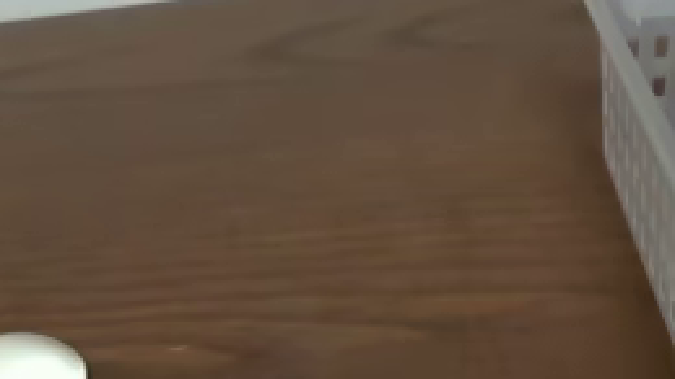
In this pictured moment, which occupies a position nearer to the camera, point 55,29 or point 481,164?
point 481,164

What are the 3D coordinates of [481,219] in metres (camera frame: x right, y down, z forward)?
(0.064, 0.013, 0.378)

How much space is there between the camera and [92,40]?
57.2 cm

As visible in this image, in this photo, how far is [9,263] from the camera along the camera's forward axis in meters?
0.393

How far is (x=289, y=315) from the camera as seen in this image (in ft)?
1.132

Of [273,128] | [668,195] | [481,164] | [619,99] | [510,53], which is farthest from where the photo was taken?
[510,53]

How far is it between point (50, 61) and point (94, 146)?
0.121 metres

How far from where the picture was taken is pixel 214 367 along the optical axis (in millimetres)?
327

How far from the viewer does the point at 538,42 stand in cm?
49.8

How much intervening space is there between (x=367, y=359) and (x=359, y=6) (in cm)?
30.7

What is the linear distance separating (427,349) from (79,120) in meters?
0.265

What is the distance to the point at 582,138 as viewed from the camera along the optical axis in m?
0.416

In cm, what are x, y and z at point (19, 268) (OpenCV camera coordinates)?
(-14.2, 3.5, 38.8)

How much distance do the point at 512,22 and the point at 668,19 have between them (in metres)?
0.171

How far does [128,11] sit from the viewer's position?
605 mm

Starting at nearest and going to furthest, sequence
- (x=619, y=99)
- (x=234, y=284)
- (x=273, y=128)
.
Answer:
(x=619, y=99)
(x=234, y=284)
(x=273, y=128)

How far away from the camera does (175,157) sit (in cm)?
44.5

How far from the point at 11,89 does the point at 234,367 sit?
0.958 ft

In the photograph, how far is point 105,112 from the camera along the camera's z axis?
492mm

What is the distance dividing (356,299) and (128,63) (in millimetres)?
268

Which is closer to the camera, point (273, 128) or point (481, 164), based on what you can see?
point (481, 164)

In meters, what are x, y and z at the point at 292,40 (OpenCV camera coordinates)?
(-0.029, -0.096, 0.538)

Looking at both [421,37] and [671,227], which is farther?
[421,37]
